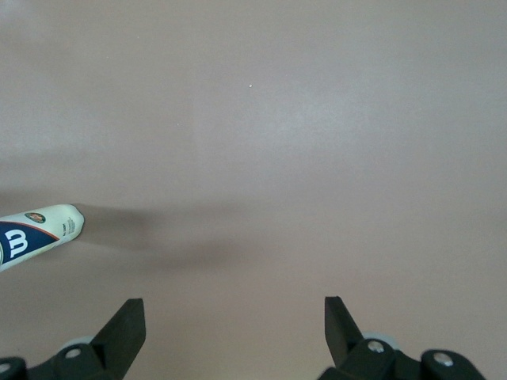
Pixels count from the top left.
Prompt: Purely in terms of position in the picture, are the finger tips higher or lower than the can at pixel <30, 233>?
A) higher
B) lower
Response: B

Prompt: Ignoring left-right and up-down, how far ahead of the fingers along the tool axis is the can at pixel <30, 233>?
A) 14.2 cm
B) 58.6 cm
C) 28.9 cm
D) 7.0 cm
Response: C

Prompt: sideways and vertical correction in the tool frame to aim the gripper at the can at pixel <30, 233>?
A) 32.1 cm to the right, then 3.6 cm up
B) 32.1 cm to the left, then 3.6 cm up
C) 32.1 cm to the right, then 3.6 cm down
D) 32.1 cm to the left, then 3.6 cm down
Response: D

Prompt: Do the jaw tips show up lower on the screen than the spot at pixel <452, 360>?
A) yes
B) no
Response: B

